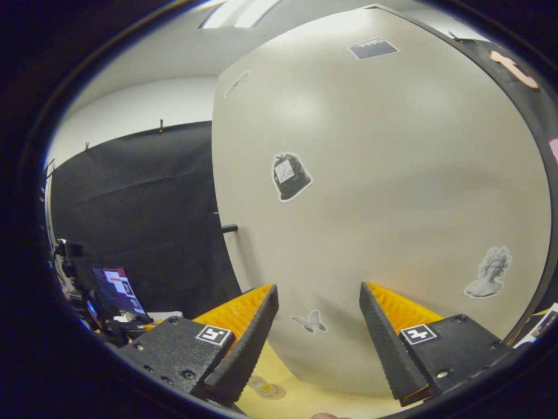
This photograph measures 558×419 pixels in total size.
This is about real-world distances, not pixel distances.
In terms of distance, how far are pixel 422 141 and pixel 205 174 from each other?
3.989 ft

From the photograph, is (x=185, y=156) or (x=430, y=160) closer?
(x=430, y=160)

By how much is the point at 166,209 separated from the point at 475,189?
4.574 feet

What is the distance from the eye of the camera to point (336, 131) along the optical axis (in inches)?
4.59

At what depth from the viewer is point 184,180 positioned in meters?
1.186

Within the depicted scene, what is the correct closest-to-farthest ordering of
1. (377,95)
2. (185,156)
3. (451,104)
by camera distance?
1. (451,104)
2. (377,95)
3. (185,156)

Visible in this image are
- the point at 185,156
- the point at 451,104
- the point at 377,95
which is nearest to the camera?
the point at 451,104

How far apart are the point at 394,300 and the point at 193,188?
50.09 inches

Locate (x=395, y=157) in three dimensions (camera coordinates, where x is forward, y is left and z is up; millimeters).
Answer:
(87, -64, 34)

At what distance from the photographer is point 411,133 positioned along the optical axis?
0.075m

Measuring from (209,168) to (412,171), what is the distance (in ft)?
3.947

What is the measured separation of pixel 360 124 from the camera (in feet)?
0.331

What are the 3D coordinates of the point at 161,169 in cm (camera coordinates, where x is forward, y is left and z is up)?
(109.1, 83.1, 30.8)

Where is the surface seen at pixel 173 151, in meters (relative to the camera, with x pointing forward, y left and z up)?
(1.030, 0.709, 0.424)

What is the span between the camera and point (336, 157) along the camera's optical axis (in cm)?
12.1

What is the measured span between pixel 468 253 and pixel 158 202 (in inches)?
55.87

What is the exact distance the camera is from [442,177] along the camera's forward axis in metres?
0.066

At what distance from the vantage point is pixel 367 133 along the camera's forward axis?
98 mm

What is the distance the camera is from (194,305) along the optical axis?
101.2 centimetres

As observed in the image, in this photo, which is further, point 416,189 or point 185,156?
point 185,156

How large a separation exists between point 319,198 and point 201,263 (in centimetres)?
111.5

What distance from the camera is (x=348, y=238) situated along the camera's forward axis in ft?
0.409

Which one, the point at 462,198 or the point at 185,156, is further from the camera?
the point at 185,156
